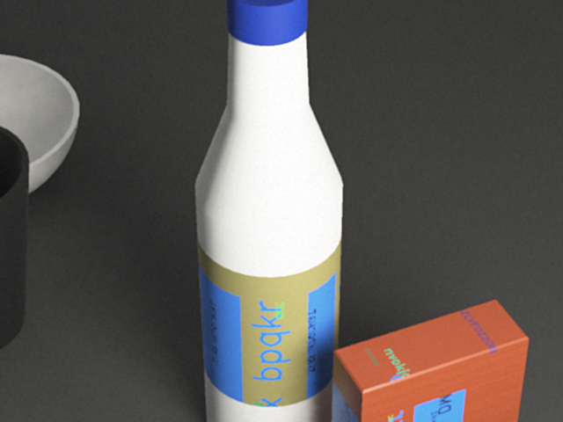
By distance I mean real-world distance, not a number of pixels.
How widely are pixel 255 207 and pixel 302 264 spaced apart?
34mm

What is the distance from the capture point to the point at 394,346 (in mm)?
590

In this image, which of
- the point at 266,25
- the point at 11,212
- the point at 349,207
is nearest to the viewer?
the point at 266,25

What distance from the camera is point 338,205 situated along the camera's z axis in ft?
1.94

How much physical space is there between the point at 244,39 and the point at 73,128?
27.3 centimetres

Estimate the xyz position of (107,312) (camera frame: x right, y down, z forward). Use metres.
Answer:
(-0.088, 0.051, 0.742)

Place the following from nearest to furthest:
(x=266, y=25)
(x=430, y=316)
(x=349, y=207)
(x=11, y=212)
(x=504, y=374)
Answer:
1. (x=266, y=25)
2. (x=504, y=374)
3. (x=11, y=212)
4. (x=430, y=316)
5. (x=349, y=207)

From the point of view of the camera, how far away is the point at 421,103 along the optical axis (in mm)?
886

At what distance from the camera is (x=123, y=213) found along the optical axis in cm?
80.4

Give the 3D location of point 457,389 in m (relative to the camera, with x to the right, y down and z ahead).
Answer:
(0.071, 0.072, 0.594)

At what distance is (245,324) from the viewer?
607 millimetres

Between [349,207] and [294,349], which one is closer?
[294,349]

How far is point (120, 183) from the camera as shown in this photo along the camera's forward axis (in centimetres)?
82.5

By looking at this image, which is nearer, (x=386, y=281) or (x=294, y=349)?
(x=294, y=349)

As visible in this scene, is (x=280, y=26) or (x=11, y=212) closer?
(x=280, y=26)

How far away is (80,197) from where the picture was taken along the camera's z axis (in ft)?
2.68

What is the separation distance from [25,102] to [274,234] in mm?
320

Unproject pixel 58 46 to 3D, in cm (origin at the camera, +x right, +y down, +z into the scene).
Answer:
(-14.2, -10.5, 93.7)

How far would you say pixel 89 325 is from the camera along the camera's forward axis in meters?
0.73

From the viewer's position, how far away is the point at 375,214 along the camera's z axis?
803 millimetres

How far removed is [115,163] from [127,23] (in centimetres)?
15.2

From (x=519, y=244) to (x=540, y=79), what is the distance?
0.16m

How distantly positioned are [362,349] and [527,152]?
0.29 m
